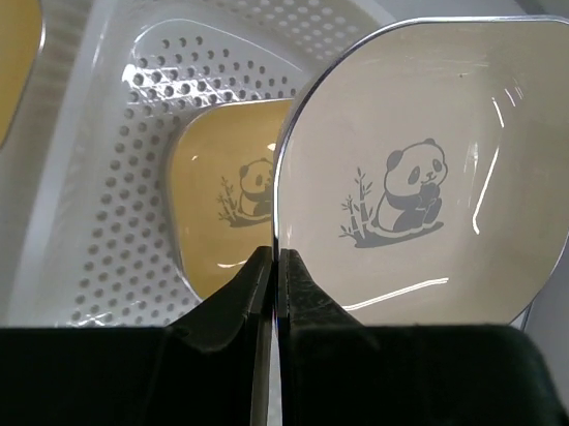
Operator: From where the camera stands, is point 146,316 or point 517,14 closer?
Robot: point 146,316
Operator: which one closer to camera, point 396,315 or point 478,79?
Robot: point 478,79
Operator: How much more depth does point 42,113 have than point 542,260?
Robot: roughly 6.7 centimeters
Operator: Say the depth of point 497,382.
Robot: roughly 3.1 centimeters
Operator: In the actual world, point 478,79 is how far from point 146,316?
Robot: roughly 26.5 centimeters
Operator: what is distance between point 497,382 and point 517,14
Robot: roughly 57.4 centimeters
